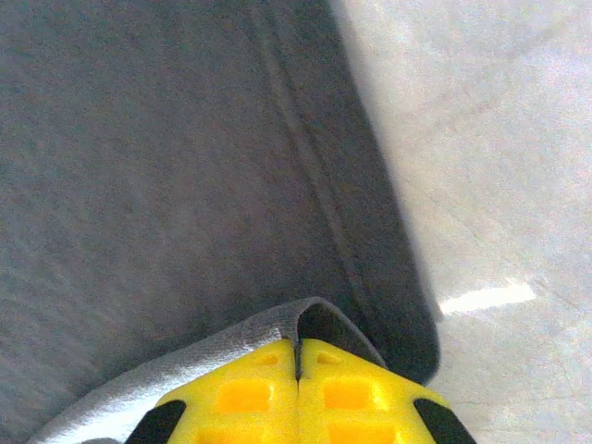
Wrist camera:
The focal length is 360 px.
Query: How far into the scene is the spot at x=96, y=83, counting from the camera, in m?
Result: 0.128 meters
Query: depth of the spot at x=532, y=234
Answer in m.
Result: 0.095 meters
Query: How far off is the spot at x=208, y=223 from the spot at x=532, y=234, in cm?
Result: 10.3 centimeters
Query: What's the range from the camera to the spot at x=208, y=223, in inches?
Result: 5.4 inches
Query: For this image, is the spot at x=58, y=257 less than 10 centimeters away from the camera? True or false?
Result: false
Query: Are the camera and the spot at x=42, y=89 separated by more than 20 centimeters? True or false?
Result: false
